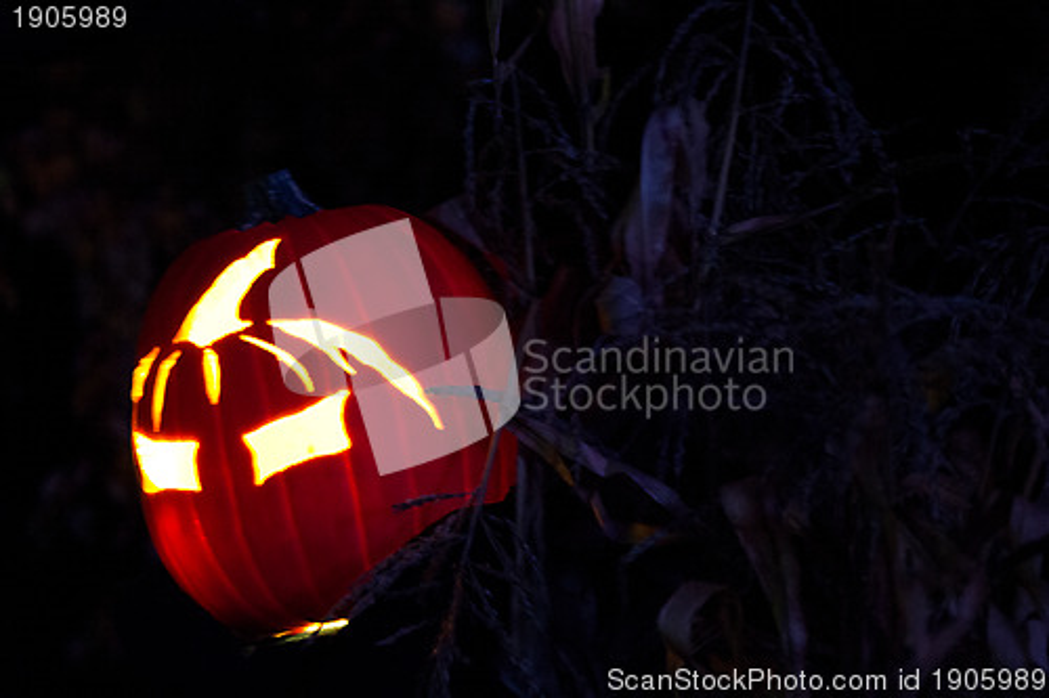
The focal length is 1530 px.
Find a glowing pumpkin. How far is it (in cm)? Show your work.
Position in the image: (313, 407)
Edges: (191, 592), (431, 231)
Size in the image = sqrt((431 - 191)^2 + (592 - 231)^2) = 433 px
Real size ≈ 28.3 cm
Depth = focal length * real size / size in the image = 1530 * 28.3 / 433 = 100.0 cm
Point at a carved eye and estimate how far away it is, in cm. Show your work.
Position in the image: (298, 437)
Edges: (252, 462), (349, 397)
Size in the image = sqrt((349 - 252)^2 + (462 - 397)^2) = 117 px
Real size ≈ 7.5 cm
Depth = focal length * real size / size in the image = 1530 * 7.5 / 117 = 98.1 cm
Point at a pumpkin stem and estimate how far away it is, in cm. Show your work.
Position in the image: (275, 200)
Edges: (246, 204), (305, 195)
Size in the image = sqrt((305 - 246)^2 + (204 - 195)^2) = 60 px
Real size ≈ 4.3 cm
Depth = focal length * real size / size in the image = 1530 * 4.3 / 60 = 109.7 cm
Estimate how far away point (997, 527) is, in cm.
75.1
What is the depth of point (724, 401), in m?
0.828
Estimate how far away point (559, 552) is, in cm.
96.9
